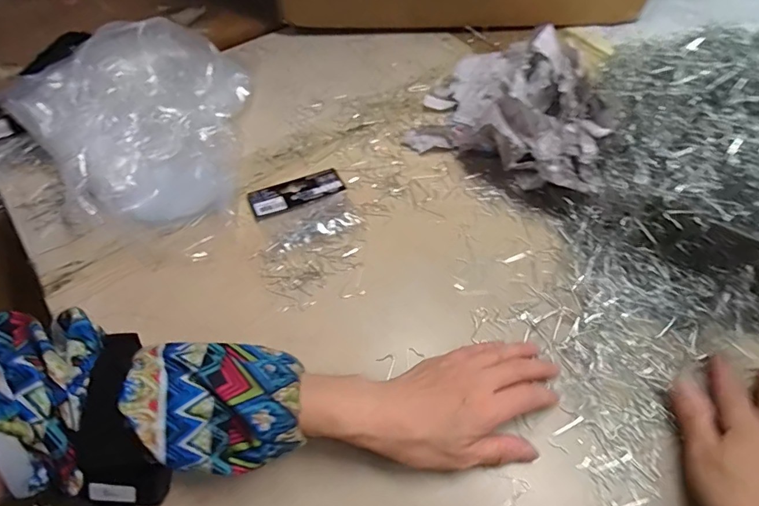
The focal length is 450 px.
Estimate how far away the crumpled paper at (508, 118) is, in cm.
48.9
